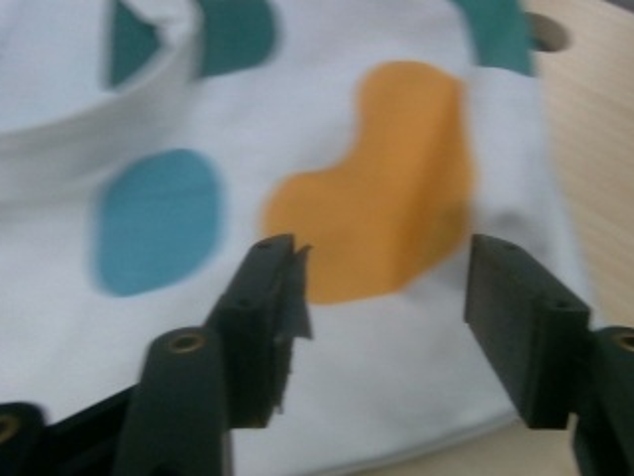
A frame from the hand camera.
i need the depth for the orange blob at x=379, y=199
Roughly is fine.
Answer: About 19 centimeters.
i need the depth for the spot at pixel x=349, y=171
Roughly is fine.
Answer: About 20 centimeters.
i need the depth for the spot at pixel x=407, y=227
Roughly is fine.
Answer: About 19 centimeters.
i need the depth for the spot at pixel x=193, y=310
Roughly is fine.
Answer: About 18 centimeters.
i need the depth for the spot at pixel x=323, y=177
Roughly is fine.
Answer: About 20 centimeters.
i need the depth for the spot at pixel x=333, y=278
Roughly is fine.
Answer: About 18 centimeters.
